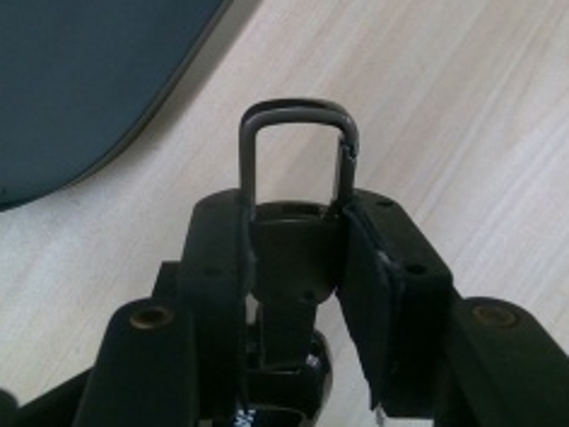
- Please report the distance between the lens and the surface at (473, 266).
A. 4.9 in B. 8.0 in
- B
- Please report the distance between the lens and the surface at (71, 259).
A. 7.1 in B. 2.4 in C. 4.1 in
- A
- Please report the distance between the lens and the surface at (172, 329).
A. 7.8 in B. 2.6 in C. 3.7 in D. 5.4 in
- B
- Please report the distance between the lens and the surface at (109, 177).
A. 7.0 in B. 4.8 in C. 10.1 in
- A
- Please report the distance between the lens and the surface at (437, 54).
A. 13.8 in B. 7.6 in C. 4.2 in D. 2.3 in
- B
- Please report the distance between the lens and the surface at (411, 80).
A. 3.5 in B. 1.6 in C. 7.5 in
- C
